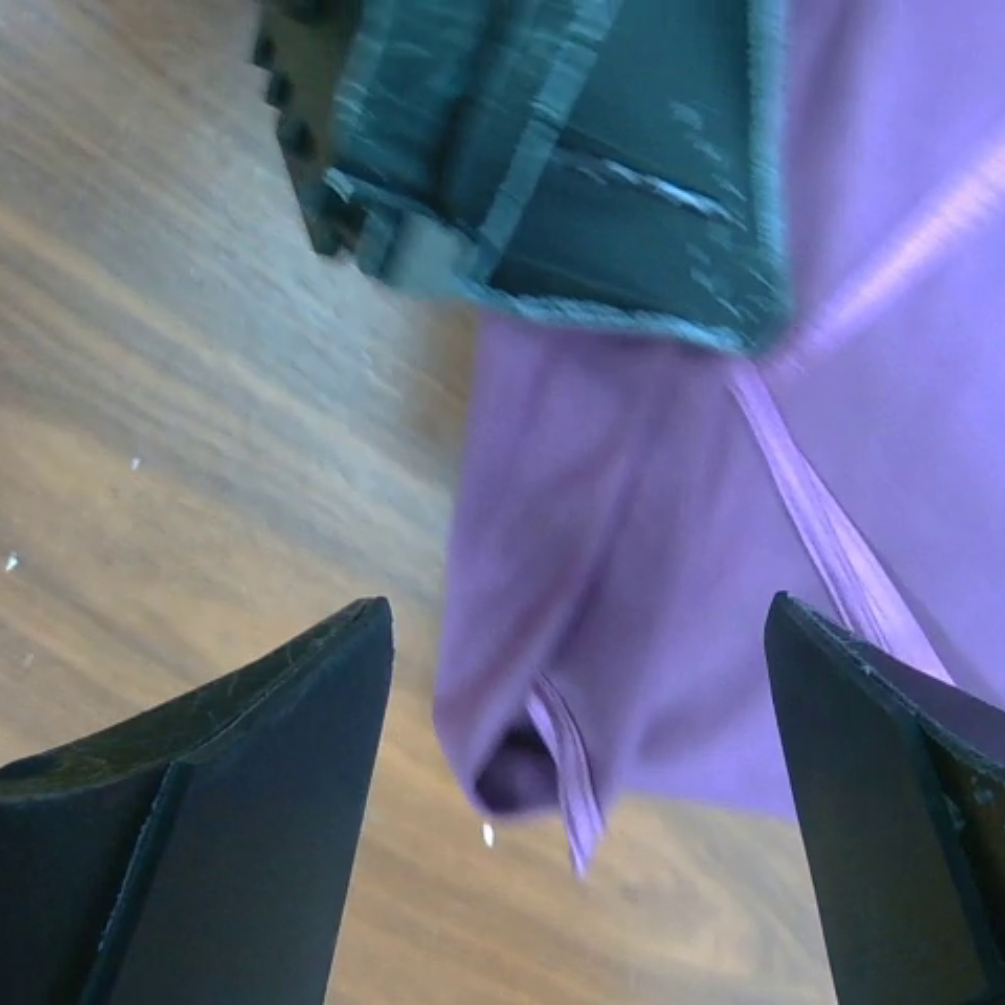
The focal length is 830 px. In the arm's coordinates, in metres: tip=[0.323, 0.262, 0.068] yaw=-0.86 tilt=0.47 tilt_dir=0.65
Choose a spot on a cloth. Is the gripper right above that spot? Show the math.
Cloth: at (978, 459)
Going straight down, the gripper lands at: (571, 500)
Gap right in the image ≈ 0.099 m
Gap up in the image ≈ 0.009 m
Image right, in the arm's axes = (cos(yaw), sin(yaw)) = (cos(-0.86), sin(-0.86)) = (0.652, -0.758)
Image up, in the arm's axes = (-sin(yaw), cos(yaw)) = (0.758, 0.652)
Move = gap right * image right + gap up * image up = 0.099 * (0.652, -0.758) + 0.009 * (0.758, 0.652) = (0.071, -0.069) m
Goal = tip + move = (0.323, 0.262) + (0.071, -0.069) = (0.394, 0.193) m
Length of the move = sqrt(0.071^2 + (-0.069)^2) = 0.099 m
Lined up (within 0.02 m)? 0.099 >= 0.02, so no
